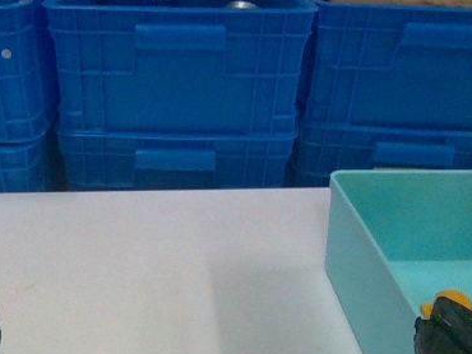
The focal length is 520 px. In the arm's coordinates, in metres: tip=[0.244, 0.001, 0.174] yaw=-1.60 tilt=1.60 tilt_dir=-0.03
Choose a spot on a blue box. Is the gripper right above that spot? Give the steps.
Blue box: pixel (362, 260)
Where the gripper would land: below the picture
Gap right in the picture ≈ 0.137 m
Gap up in the picture ≈ 0.243 m
Picture right, in the arm's axes = (cos(yaw), sin(yaw)) = (cos(-1.60), sin(-1.60)) = (-0.029, -1.000)
Picture up, in the arm's axes = (-sin(yaw), cos(yaw)) = (1.000, -0.029)
Move = gap right · picture right + gap up · picture up = 0.137 · (-0.029, -1.000) + 0.243 · (1.000, -0.029) = (0.239, -0.144) m
Goal = tip + move = (0.244, 0.001) + (0.239, -0.144) = (0.483, -0.143) m
Length of the move = √(0.239² + (-0.144)²) = 0.279 m
Lined up (within 0.02 m)? 0.279 ≥ 0.02, so no
